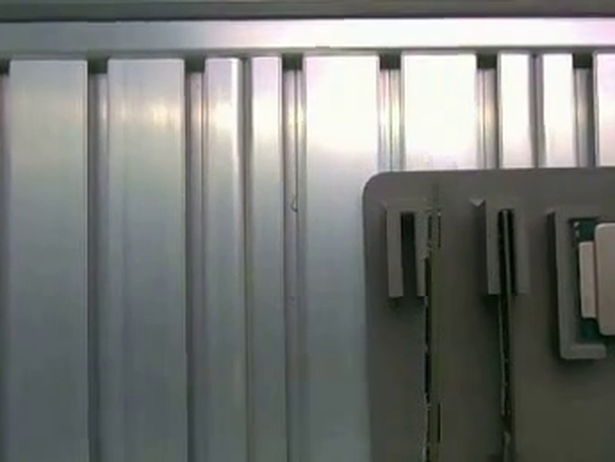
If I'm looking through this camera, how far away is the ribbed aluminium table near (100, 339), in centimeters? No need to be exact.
29 centimeters
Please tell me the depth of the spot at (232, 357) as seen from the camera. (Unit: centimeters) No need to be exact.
29 centimeters
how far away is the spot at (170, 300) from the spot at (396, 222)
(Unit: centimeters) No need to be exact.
10 centimeters
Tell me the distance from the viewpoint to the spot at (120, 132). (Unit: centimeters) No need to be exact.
30 centimeters
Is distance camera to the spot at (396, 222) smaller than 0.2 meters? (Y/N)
N
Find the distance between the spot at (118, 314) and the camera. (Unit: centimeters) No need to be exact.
29 centimeters
